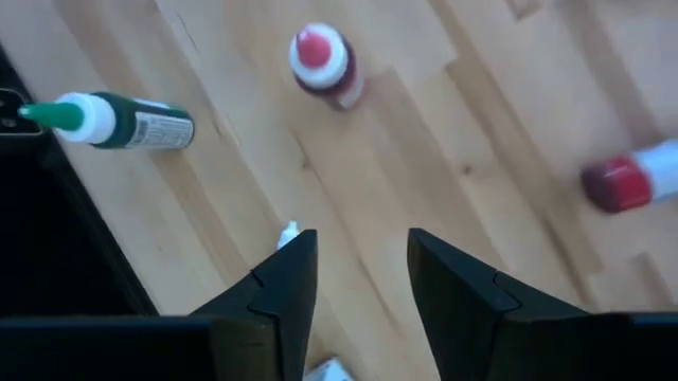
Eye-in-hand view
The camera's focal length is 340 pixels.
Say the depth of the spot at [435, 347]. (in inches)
3

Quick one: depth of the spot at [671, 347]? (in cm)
4

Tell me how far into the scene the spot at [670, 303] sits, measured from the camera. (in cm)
24

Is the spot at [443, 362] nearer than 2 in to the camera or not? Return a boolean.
false

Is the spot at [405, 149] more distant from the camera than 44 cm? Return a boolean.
false

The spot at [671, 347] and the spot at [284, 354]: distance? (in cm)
5

